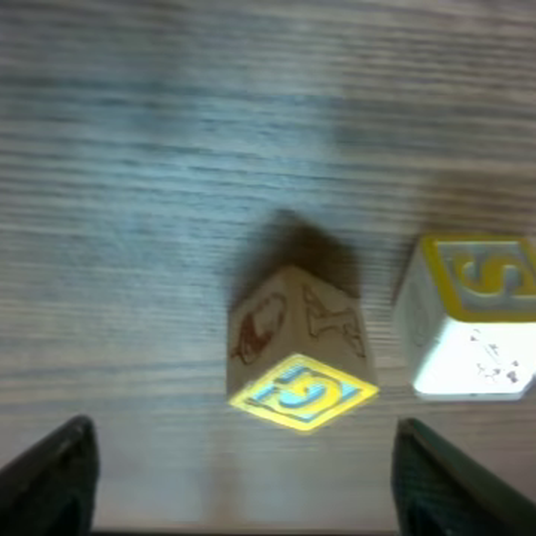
Q: If this photo were mirrored horizontally, which would appear on the left, the cream number block near (x=483, y=320) or the yellow-faced block near (x=301, y=377)?
A: the cream number block
Q: If the yellow-faced block near (x=301, y=377) and the cream number block near (x=483, y=320) are sorted by x with reverse=False, which ends up last, the cream number block near (x=483, y=320) or the yellow-faced block near (x=301, y=377)?
A: the cream number block
